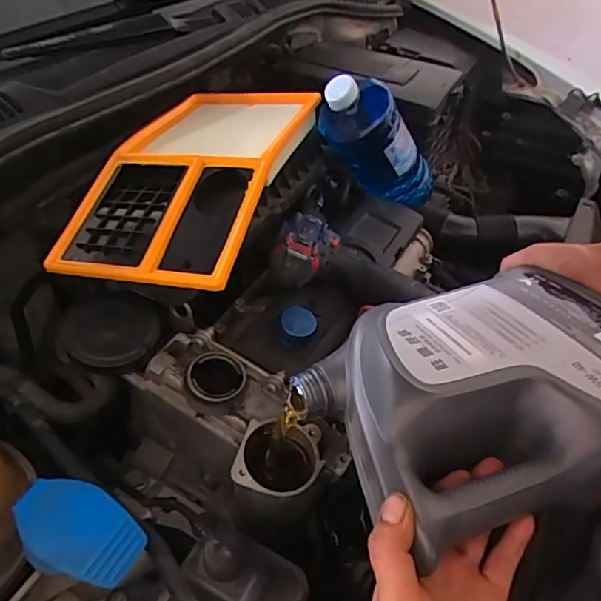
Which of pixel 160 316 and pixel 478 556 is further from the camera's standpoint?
pixel 160 316

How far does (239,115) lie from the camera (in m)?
0.69

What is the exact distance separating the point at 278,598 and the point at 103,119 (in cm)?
54.9

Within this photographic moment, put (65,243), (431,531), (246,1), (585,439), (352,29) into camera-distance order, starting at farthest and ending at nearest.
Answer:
1. (352,29)
2. (246,1)
3. (65,243)
4. (585,439)
5. (431,531)

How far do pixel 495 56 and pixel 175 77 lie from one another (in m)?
0.78

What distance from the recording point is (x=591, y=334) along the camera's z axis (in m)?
0.42

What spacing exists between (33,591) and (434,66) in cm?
104.8

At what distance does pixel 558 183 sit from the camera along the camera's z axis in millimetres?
1143

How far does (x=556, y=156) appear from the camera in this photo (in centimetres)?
113.3

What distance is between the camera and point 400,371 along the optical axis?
1.286 feet

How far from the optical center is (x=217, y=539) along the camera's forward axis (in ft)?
1.30

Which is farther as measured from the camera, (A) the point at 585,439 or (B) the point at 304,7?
(B) the point at 304,7

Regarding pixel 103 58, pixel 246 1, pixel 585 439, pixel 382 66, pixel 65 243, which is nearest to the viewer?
pixel 585 439

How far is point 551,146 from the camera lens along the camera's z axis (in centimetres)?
113.5

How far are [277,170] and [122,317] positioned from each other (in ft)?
0.76

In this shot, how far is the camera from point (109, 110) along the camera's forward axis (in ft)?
2.03

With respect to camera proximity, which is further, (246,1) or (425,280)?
(246,1)

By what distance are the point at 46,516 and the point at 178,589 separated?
108 mm

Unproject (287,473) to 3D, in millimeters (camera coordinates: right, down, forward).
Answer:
(-13, 176, 530)

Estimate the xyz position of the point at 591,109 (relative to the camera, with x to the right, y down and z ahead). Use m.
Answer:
(0.556, -0.364, 0.991)

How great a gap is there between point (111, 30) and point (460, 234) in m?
0.60

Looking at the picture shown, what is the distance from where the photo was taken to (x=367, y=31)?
3.738ft

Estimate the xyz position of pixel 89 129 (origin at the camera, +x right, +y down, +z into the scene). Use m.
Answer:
(-0.253, -0.205, 0.621)
